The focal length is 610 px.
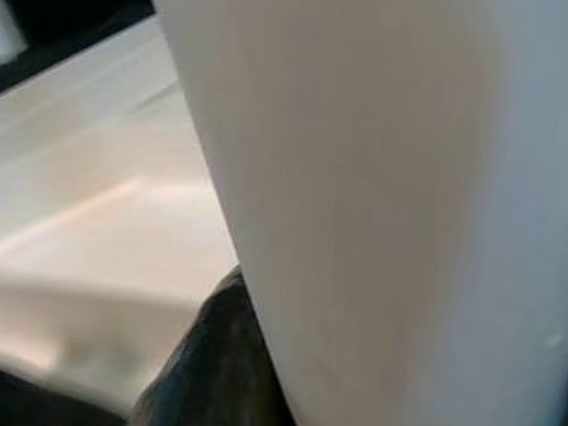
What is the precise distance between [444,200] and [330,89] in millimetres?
14

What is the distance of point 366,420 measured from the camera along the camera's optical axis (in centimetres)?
6.4

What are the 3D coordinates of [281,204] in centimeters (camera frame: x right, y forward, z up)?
(0.0, 5.7, 0.1)

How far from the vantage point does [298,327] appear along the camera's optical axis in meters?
0.061

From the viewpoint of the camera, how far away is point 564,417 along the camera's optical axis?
6.5 cm

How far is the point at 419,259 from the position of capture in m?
0.055

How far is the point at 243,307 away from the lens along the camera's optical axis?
0.066 metres

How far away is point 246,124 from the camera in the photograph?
5.5 centimetres

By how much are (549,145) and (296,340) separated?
0.031 meters

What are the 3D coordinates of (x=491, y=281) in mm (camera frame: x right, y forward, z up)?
(19, 55, -6)

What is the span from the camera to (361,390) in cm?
6.3

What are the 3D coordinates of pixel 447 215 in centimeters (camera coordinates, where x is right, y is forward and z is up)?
(1.5, 5.3, 0.0)

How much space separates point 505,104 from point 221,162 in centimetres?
2.7

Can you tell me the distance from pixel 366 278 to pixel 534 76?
0.024 meters

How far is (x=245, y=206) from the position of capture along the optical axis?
5.9cm

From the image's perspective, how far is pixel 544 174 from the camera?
53 mm
